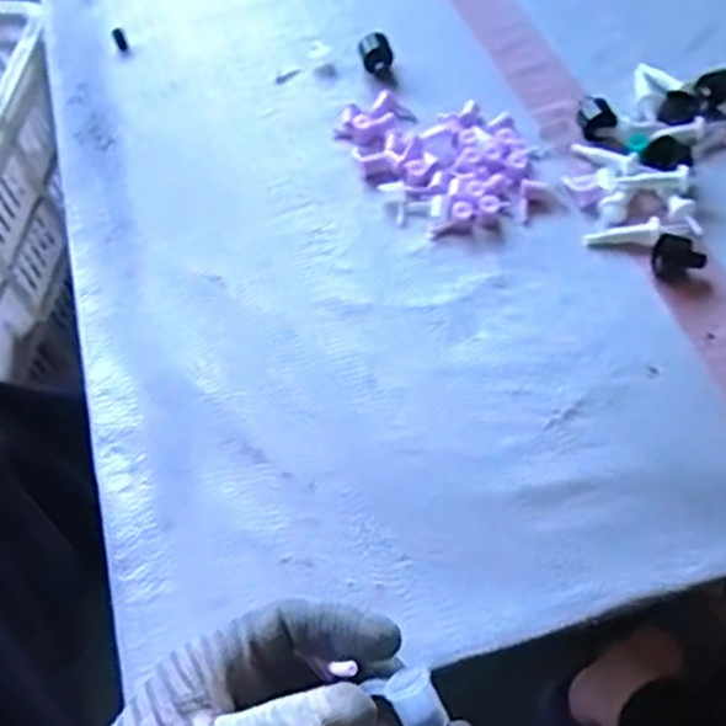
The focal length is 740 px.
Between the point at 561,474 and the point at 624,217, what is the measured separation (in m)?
0.228

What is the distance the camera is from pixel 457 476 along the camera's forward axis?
0.498 m

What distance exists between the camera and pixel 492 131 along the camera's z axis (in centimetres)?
64.1

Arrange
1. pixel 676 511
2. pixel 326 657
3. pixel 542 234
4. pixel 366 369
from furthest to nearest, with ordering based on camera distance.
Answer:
1. pixel 542 234
2. pixel 366 369
3. pixel 676 511
4. pixel 326 657

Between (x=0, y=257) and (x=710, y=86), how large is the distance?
0.692 meters

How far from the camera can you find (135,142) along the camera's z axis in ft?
2.196

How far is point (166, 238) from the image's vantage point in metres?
0.611

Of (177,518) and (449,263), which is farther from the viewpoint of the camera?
(449,263)

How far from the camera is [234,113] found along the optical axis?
678mm

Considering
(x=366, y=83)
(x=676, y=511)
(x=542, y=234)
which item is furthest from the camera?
(x=366, y=83)

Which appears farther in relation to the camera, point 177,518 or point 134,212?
point 134,212

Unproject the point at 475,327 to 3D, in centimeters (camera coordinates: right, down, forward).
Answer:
(8.4, -2.6, 55.3)

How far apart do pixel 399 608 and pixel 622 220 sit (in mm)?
350

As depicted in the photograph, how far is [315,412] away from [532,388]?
155 mm

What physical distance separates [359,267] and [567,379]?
0.601 ft

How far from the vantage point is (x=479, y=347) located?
0.544 meters

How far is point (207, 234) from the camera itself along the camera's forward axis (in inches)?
24.13

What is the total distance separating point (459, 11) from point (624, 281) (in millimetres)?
347

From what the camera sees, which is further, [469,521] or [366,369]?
[366,369]

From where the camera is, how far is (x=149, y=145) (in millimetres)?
665

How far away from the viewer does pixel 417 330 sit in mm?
557

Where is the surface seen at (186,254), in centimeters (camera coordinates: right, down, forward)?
(-14.3, -8.8, 60.1)

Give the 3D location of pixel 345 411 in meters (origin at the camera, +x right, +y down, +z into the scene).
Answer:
(-0.013, 0.034, 0.525)
